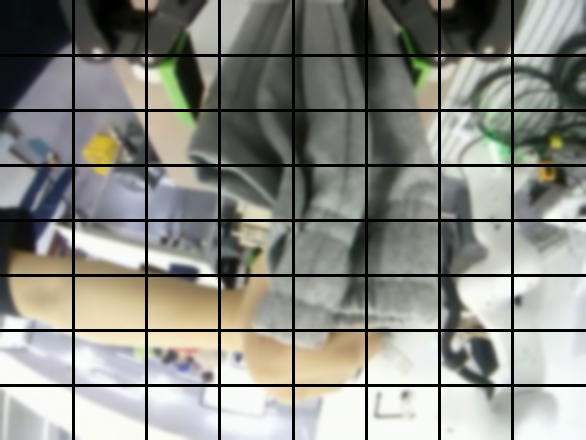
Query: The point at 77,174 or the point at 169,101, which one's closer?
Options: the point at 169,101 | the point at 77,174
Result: the point at 169,101
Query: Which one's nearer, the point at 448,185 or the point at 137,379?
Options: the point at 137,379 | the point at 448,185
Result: the point at 448,185
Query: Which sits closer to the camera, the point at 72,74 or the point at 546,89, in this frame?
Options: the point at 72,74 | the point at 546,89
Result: the point at 546,89
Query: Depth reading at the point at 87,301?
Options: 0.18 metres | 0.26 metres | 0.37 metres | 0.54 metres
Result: 0.26 metres
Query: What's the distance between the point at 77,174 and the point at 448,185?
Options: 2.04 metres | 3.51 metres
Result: 3.51 metres
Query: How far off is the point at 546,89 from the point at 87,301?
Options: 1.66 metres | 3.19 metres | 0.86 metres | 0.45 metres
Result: 0.86 metres
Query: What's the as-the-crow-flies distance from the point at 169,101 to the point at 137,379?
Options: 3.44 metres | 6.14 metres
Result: 6.14 metres
